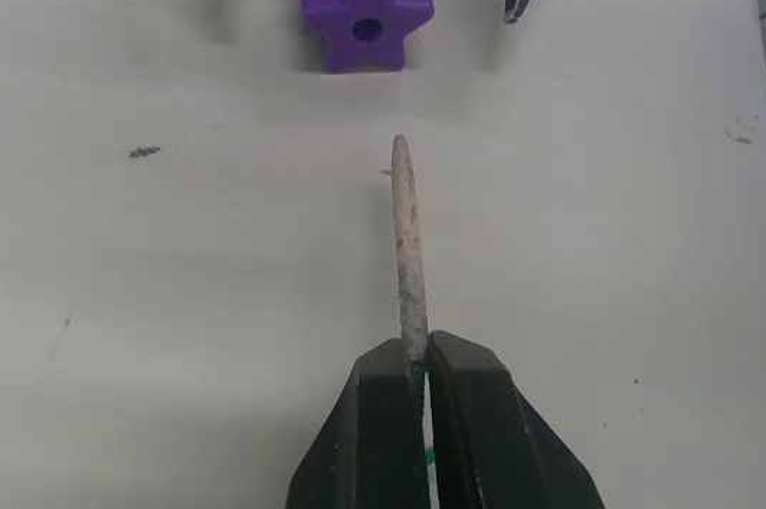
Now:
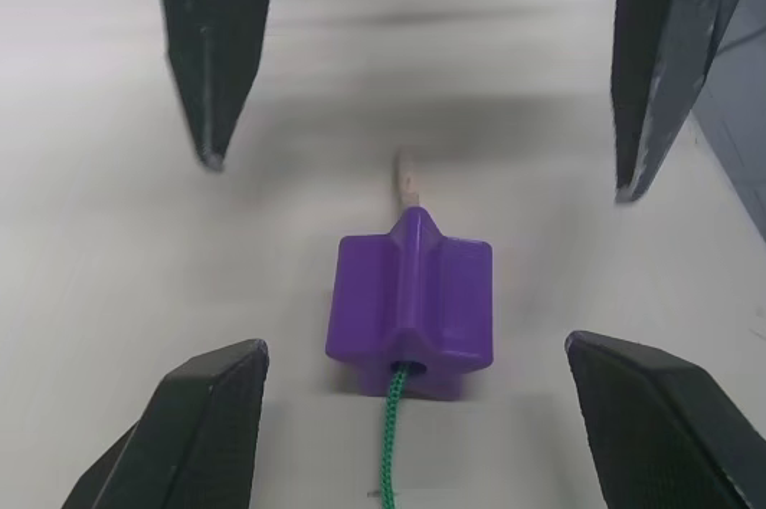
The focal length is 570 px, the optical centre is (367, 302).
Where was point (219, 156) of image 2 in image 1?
out of view
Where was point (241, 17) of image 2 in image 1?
out of view
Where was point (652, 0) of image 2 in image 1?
out of view
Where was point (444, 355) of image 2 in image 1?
moved
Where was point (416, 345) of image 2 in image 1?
moved
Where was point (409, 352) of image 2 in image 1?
moved
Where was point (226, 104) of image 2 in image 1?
out of view
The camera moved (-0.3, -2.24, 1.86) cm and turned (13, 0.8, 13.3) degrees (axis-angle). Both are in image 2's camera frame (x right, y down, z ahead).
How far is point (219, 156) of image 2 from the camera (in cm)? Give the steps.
In image 1: out of view, so can't triangulate
Depth by eye: about 10.1 cm
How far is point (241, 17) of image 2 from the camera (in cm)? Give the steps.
In image 1: out of view, so can't triangulate
Depth by eye: about 10.8 cm
